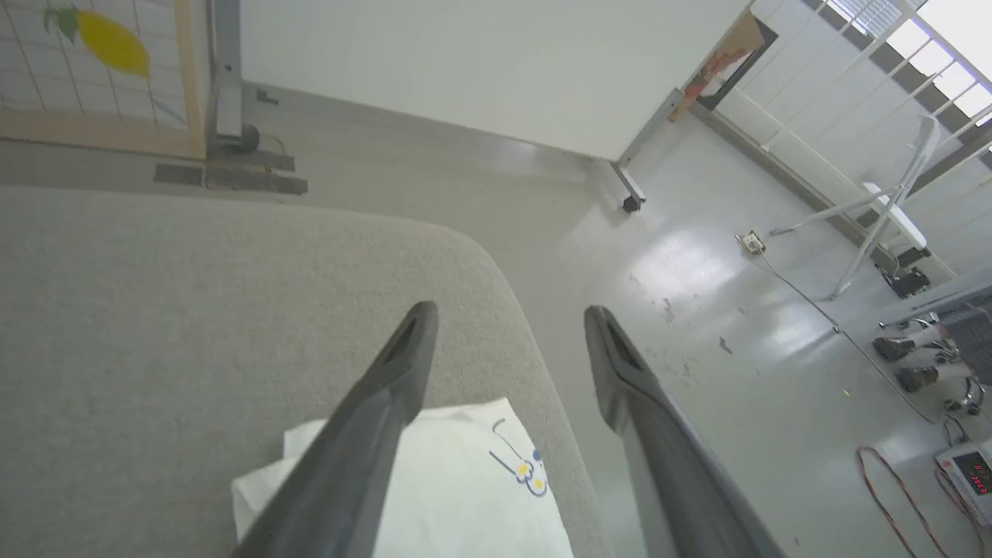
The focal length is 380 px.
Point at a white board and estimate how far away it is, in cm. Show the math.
Pixel: (549, 72)
Edge pixels: (244, 79), (687, 79)
Size in the image = 687 - 244 = 443 px
Actual size ≈ 112.8 cm
Depth = focal length × actual size / size in the image = 380 × 112.8 / 443 = 96.8 cm
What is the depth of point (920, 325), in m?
1.76
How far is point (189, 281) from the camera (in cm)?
22.7
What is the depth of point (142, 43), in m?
0.52
